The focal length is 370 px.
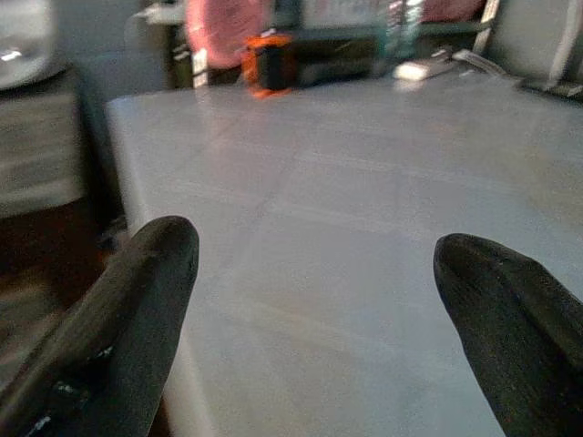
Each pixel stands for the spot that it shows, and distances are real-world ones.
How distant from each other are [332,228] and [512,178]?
19.2 cm

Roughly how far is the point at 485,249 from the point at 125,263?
7.8cm

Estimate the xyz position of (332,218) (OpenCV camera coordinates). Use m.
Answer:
(0.029, 0.000, 0.284)

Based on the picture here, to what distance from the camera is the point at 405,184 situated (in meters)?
0.332

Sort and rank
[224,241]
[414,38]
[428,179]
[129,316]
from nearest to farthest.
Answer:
[129,316], [224,241], [428,179], [414,38]

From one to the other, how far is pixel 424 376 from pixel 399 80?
2.096 ft

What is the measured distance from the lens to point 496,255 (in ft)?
0.266

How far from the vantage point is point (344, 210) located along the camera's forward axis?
11.61 inches

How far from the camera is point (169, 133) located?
45.7cm

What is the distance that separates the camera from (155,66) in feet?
2.950

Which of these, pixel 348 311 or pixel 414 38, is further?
pixel 414 38

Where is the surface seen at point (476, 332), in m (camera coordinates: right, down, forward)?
(0.040, 0.025, 0.082)

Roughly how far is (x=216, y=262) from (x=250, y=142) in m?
0.216

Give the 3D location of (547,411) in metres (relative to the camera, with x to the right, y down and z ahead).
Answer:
(0.042, 0.032, 0.062)

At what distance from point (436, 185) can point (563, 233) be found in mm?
101

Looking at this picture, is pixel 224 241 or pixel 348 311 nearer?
pixel 348 311

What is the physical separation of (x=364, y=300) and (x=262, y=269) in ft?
0.219

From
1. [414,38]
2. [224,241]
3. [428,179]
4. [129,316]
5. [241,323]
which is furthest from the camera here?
[414,38]

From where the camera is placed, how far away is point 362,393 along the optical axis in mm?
162

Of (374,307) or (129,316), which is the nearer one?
(129,316)

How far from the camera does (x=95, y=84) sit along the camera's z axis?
86.0cm

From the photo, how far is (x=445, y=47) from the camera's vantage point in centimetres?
75.2

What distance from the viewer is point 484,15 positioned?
88.7 cm
